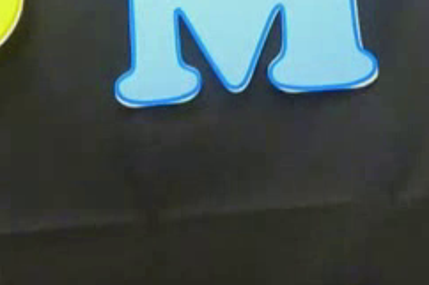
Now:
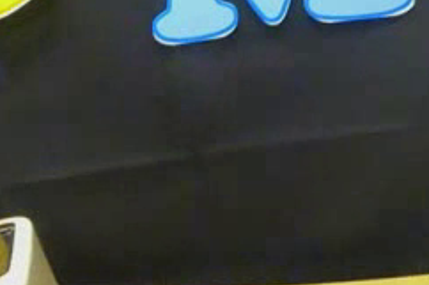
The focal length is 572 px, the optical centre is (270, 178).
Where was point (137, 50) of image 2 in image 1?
[98, 108]
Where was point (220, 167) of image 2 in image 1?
[175, 230]
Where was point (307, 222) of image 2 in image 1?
out of view
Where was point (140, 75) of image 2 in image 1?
[100, 133]
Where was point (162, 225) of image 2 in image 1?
out of view
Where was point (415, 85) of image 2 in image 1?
[373, 156]
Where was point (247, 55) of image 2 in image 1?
[208, 121]
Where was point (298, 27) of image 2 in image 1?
[260, 95]
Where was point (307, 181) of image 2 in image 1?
[261, 247]
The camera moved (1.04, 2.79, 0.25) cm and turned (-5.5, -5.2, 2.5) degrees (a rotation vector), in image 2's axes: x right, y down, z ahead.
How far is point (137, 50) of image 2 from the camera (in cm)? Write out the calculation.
Match in image 1: (98, 108)
Lens distortion: too large to triangulate
Depth ≈ 72.6 cm
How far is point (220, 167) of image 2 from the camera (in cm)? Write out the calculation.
Match in image 1: (175, 230)
Lens distortion: too large to triangulate
Depth ≈ 78.6 cm
